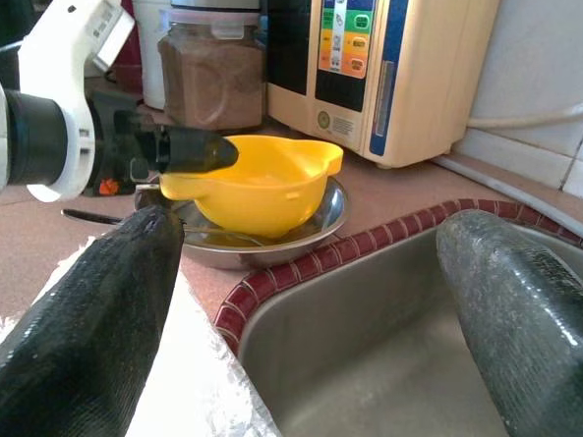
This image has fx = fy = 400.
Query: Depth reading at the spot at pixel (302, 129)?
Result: roughly 481 millimetres
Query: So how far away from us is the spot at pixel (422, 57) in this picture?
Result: roughly 350 millimetres
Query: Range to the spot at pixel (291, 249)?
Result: roughly 258 millimetres
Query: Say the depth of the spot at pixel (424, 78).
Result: roughly 364 millimetres
